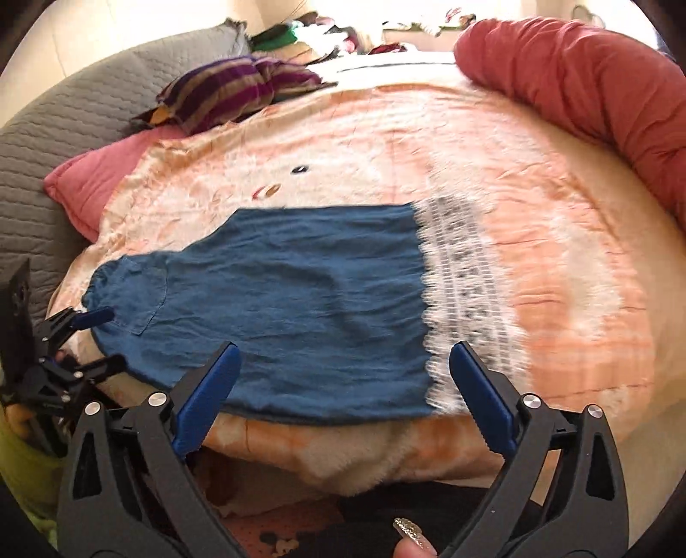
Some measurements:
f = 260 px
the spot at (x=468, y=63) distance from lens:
0.542 m.
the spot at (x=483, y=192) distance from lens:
0.284 m.
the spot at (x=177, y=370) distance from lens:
0.207 m.
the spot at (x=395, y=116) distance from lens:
0.489 m.
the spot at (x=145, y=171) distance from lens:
0.520 m.
